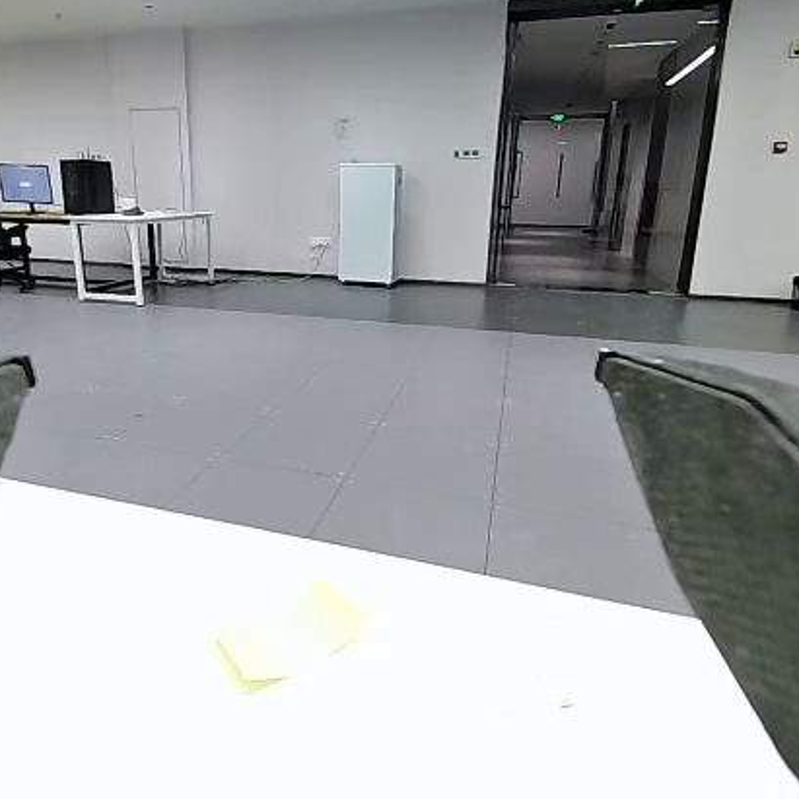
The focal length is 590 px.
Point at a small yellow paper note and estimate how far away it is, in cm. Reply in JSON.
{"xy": [267, 652], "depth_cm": 34.9}
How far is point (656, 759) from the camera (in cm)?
29.0
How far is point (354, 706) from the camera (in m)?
0.32
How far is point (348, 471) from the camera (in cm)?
181.9
